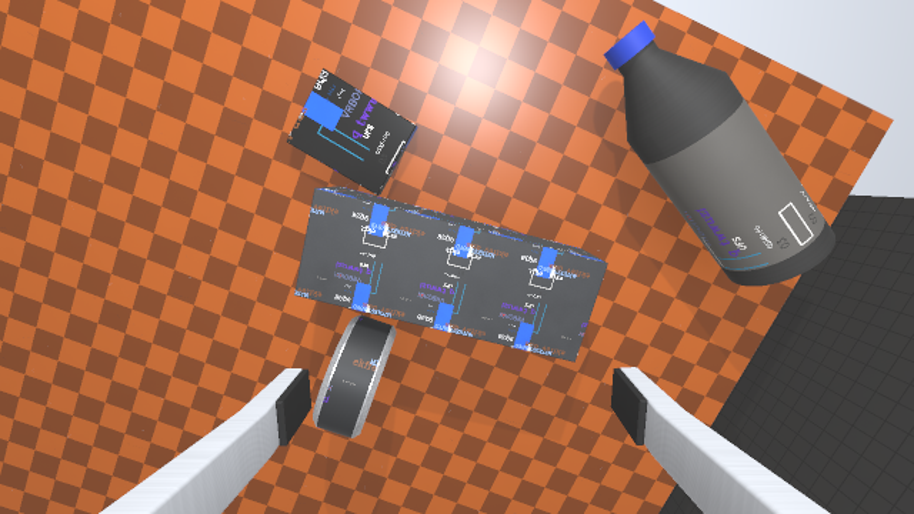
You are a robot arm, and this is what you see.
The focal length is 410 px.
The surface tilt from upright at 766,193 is 88°.
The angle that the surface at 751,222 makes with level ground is 28°.
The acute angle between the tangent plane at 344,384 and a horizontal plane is 18°.
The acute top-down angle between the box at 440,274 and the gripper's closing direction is 15°.
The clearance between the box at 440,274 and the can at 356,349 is 1.2 centimeters.
